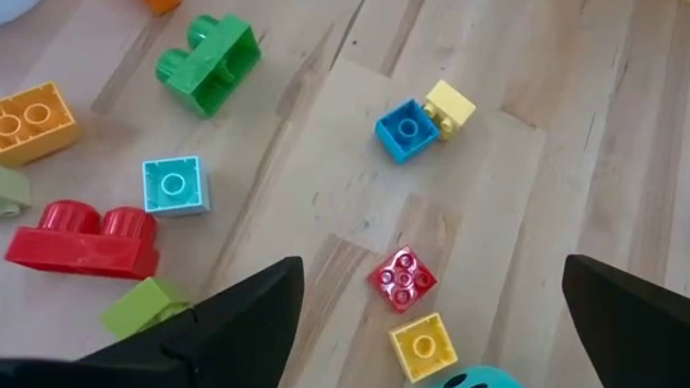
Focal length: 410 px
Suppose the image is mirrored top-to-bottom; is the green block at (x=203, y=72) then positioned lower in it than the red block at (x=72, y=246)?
yes
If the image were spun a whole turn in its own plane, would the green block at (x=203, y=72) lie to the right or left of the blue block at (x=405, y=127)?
left
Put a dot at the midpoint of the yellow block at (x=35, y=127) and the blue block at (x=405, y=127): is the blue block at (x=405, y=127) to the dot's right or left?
right
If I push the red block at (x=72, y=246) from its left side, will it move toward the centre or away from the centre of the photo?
toward the centre
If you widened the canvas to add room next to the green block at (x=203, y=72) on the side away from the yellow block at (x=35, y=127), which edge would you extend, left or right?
right
